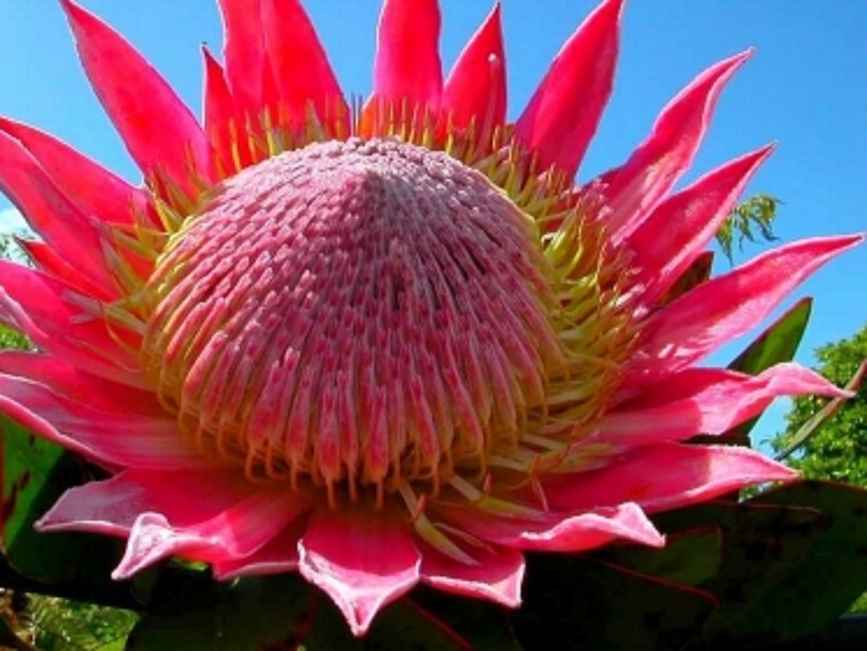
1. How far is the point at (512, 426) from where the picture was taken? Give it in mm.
412
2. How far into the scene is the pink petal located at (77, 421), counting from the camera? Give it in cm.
37.2
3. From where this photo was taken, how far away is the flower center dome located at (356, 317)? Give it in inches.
15.8
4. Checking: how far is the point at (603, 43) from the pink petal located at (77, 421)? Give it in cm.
17.4
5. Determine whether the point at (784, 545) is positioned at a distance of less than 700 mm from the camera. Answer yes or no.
Yes.
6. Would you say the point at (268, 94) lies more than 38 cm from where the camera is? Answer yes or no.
Yes.
